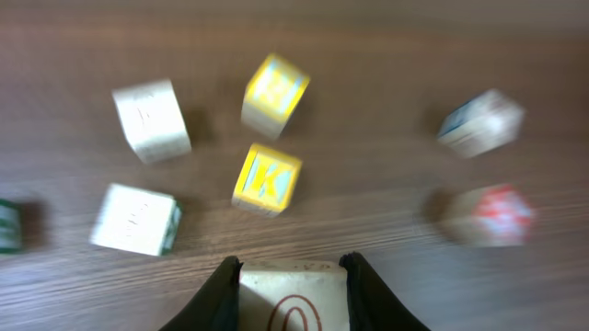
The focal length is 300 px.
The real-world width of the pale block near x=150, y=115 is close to 3.2 cm.
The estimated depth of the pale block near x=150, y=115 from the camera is 17.0 cm.
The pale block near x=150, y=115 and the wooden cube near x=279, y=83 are 8.0 cm apart.
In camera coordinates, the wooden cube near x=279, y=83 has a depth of 19.3 cm.
